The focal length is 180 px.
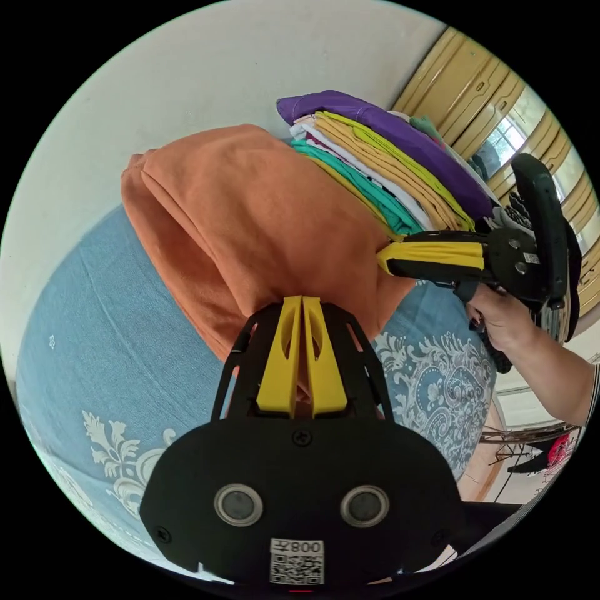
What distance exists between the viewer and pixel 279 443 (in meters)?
0.045
